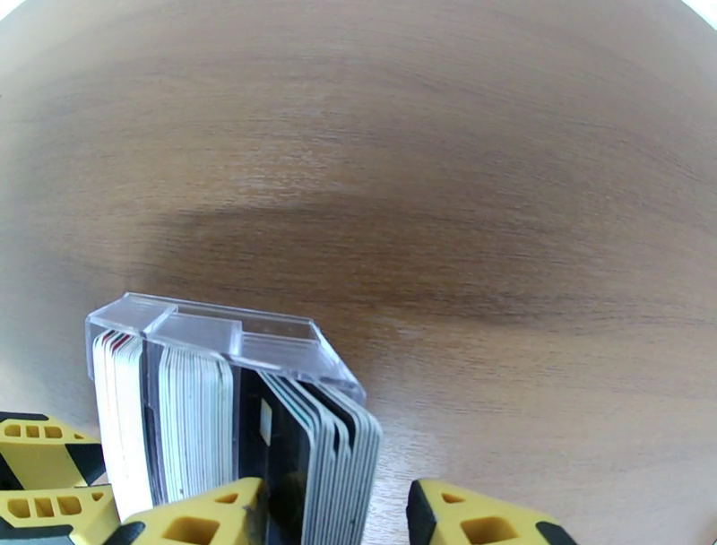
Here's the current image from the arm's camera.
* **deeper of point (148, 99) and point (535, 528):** point (148, 99)
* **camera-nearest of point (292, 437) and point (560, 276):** point (292, 437)
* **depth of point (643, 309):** 0.137 m
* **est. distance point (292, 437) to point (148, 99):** 0.169 m
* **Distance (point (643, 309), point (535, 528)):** 0.133 m
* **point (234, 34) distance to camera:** 0.138 m
